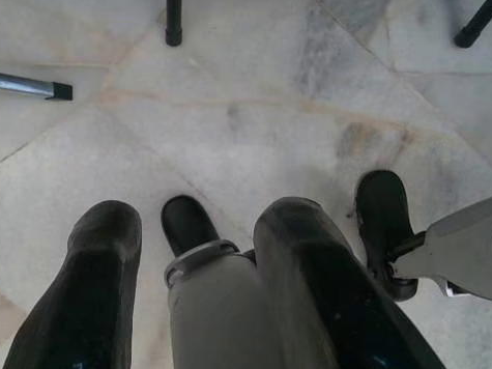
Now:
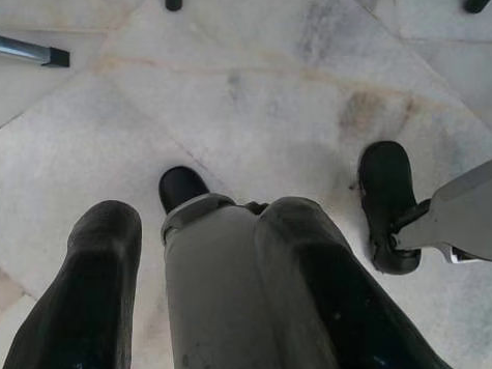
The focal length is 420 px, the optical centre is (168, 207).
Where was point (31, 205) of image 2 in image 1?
[35, 235]
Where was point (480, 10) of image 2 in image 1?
[470, 45]
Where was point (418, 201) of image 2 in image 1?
[414, 231]
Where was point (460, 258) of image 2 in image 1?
[455, 292]
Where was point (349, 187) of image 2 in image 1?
[347, 215]
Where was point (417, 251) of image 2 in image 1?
[414, 280]
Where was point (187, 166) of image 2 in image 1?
[188, 195]
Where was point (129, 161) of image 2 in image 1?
[131, 191]
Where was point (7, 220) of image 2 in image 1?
[11, 249]
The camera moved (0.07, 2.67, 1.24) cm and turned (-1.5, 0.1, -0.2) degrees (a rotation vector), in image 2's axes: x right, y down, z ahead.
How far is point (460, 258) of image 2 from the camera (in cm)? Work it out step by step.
Same point in image 1: (455, 292)
Lens distortion: small
With the camera's turn undone = (455, 292) rotated by (1.5, -0.1, 0.2) degrees = (452, 282)
Disparity in y = 282 - 258 = 24 px
Pixels from centre = 282 - 207 = 75 px
Depth = (focal length * move down - pixels from centre * move ahead) / disparity = (420 * 2.67 - 75 * 1.24) / 24 = (1121.4 - 93) / 24 = 1028.4 / 24 = 42.9 cm
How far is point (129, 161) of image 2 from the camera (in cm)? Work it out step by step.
Same point in image 1: (131, 191)
Lens distortion: small
With the camera's turn undone = (131, 191) rotated by (1.5, -0.1, 0.2) degrees = (130, 180)
Disparity in y = 180 - 161 = 19 px
Pixels from centre = 180 - 207 = -27 px
Depth = (focal length * move down - pixels from centre * move ahead) / disparity = (420 * 2.67 - (-27) * 1.24) / 19 = (1121.4 - (-33.48)) / 19 = 1154.88 / 19 = 60.8 cm
